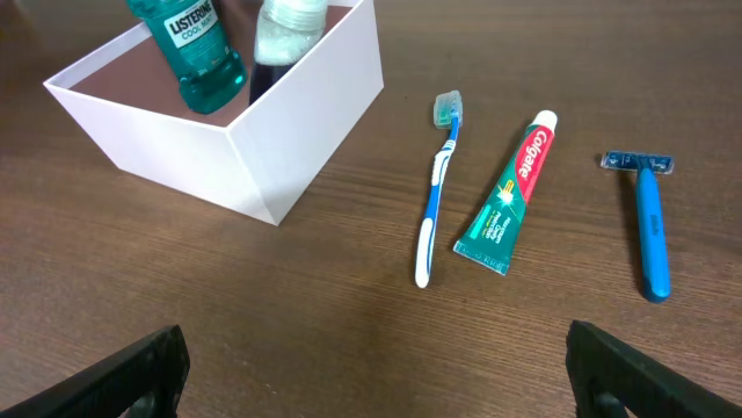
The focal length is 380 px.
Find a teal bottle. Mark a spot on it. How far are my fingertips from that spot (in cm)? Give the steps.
Where the fingertips would meet: pixel (366, 346), depth ~ 9.5 cm
Teal bottle: pixel (183, 23), depth ~ 33.1 cm
Ahead = object depth - fingertip depth = 33.1 - 9.5 = 23.6 cm
Right of the fingertips ~ -16.3 cm
Down from the fingertips ~ -19.8 cm
Straight-line distance = sqrt(ahead**2 + right**2 + down**2) = sqrt(23.6**2 + (-16.3)**2 + (-19.8)**2) = 34.9 cm
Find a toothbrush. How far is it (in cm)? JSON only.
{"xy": [449, 105], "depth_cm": 32.7}
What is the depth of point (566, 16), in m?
0.424
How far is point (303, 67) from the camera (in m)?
0.257
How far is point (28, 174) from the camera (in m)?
0.376
